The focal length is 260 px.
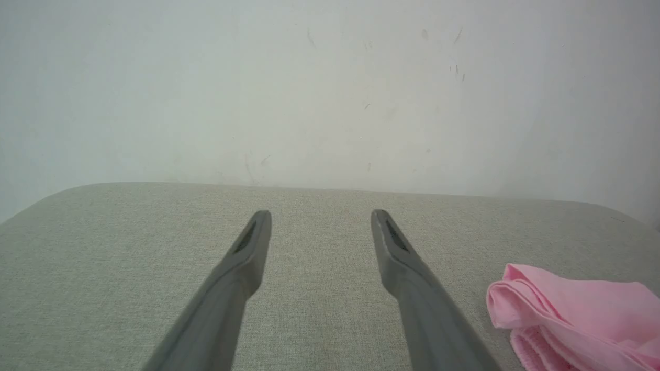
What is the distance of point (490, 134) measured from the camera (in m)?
0.563

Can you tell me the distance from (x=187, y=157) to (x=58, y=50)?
0.278m

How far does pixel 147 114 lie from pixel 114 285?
1.250ft

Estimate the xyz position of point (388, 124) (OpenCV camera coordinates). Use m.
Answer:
(0.120, -0.125, 0.535)

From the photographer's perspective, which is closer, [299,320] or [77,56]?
[299,320]

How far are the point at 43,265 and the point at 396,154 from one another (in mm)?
560

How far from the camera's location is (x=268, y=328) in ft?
0.661

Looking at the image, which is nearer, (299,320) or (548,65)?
(299,320)

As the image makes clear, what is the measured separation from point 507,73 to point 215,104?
0.575m

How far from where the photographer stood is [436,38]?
460 mm

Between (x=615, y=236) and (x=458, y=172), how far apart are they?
287mm

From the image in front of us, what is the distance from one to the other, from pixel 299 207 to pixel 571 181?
721 mm

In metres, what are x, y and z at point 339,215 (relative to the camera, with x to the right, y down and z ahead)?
(0.013, 0.042, 0.356)

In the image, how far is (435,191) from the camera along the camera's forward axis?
0.625 meters

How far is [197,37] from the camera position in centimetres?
43.1

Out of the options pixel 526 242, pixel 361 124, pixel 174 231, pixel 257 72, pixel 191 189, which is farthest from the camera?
pixel 361 124

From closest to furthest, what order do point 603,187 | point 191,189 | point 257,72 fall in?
point 191,189, point 257,72, point 603,187

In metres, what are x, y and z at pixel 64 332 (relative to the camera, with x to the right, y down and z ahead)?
(-0.201, 0.112, 0.184)

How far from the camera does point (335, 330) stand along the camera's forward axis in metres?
0.204

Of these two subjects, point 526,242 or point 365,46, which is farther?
point 365,46

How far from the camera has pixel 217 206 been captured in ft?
1.164

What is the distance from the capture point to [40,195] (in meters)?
0.548

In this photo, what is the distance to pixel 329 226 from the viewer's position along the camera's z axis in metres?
0.330
